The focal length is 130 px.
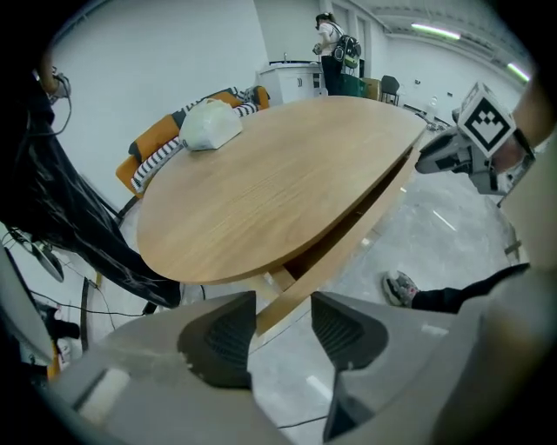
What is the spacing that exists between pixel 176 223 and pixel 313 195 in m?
0.16

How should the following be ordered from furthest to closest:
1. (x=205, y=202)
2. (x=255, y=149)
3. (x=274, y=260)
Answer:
(x=255, y=149), (x=205, y=202), (x=274, y=260)

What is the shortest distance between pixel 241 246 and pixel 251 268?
0.068ft

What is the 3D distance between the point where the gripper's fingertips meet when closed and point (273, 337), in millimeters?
444

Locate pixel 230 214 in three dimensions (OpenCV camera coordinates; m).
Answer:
(-0.050, -0.011, 0.122)

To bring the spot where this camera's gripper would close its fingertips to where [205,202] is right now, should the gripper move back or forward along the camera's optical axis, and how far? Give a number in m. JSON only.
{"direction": "forward", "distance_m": 0.030}

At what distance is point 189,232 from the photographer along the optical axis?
119 mm

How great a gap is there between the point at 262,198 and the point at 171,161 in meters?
0.34

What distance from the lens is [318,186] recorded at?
123 millimetres

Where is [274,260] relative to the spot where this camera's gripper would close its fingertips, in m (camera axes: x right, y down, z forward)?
(-0.013, -0.029, -0.019)

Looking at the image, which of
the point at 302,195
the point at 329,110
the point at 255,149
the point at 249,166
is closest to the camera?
the point at 302,195

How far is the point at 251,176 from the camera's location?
0.15 m

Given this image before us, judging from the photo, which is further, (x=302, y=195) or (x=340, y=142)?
(x=340, y=142)

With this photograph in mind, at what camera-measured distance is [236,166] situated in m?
0.17

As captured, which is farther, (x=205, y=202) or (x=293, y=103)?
(x=293, y=103)

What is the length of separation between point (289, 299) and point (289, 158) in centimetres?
15.9

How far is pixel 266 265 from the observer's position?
0.298ft

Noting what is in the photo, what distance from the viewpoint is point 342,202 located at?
0.11 m

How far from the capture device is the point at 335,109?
290mm

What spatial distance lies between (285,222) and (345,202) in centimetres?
5.5

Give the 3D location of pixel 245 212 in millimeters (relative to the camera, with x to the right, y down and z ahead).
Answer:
(-34, -12, 119)

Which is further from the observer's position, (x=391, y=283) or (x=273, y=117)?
(x=391, y=283)

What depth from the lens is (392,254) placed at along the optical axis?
475mm

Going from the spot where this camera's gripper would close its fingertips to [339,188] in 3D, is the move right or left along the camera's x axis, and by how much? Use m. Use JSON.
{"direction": "right", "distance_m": 0.047}

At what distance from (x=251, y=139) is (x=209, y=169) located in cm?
10.4

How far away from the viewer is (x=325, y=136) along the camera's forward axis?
0.613 feet

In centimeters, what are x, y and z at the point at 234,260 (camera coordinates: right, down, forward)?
(-3.6, 2.7, 9.5)
